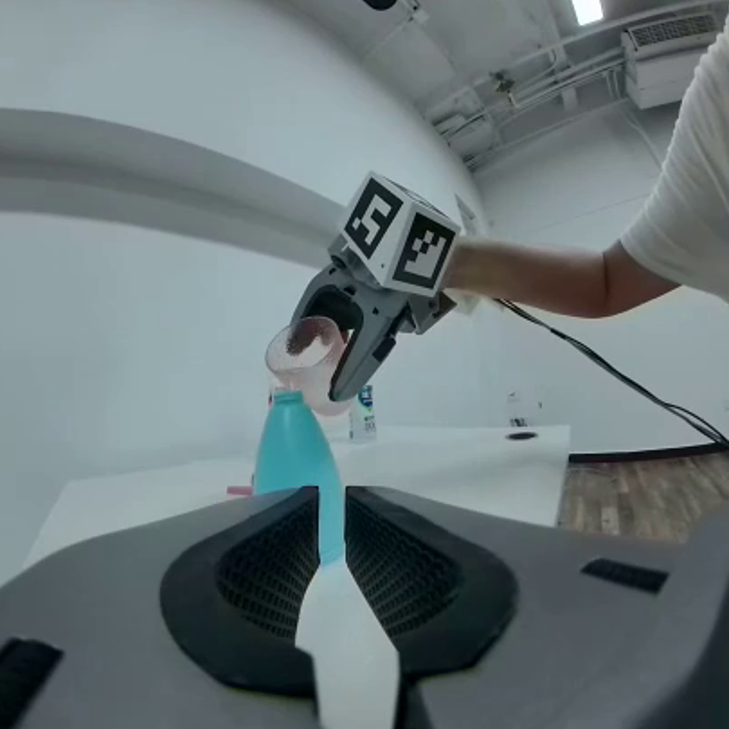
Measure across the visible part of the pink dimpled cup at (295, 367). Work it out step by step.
Physical size ≈ 6.1 cm
Edges: (271, 370), (337, 364)
Size in pixels = √((337 - 271)² + (370 - 364)²) = 66 px
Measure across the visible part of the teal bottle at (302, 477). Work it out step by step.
Physical size ≈ 6.8 cm
Edges: (254, 477), (339, 477)
Size in pixels = 339 - 254 = 85 px
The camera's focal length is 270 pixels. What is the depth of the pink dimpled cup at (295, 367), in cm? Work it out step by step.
Depth = focal length · physical size / size in pixels = 270 · 6.1 / 66 = 25.0 cm
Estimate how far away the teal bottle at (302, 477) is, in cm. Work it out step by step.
Depth = focal length · physical size / size in pixels = 270 · 6.8 / 85 = 21.6 cm
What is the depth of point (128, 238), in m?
0.548
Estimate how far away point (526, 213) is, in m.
2.059
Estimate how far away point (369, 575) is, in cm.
8.5
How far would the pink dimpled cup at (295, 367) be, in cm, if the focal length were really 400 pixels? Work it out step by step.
Depth = focal length · physical size / size in pixels = 400 · 6.1 / 66 = 37.0 cm
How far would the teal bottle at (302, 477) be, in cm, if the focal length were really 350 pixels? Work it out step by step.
Depth = focal length · physical size / size in pixels = 350 · 6.8 / 85 = 28.0 cm
